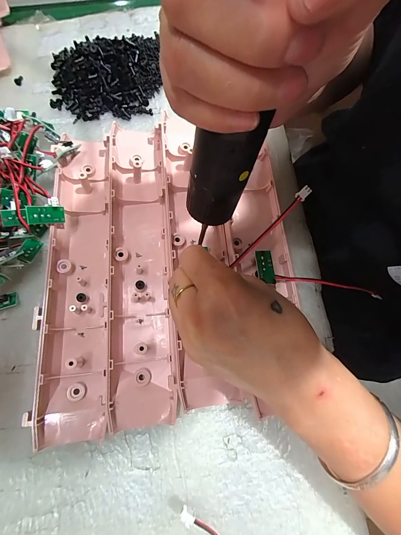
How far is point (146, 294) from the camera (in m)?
0.22
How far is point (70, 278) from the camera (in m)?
0.21
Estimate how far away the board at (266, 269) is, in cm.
21.3
